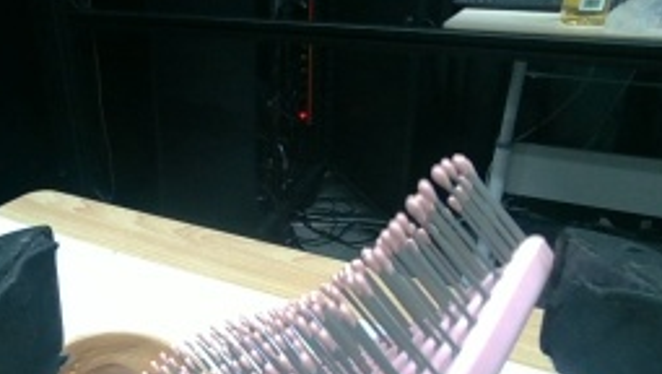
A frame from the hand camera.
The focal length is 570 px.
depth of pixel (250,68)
It's roughly 1.49 m from the lens.
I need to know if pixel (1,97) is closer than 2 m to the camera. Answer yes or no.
Yes.
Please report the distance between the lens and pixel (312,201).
Approximately 2.06 m.
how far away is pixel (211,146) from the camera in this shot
Looks like 1.58 m.
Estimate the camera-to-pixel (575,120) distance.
Approximately 1.66 m.
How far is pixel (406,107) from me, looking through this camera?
About 1.67 m.
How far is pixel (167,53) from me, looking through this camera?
1.47 m.
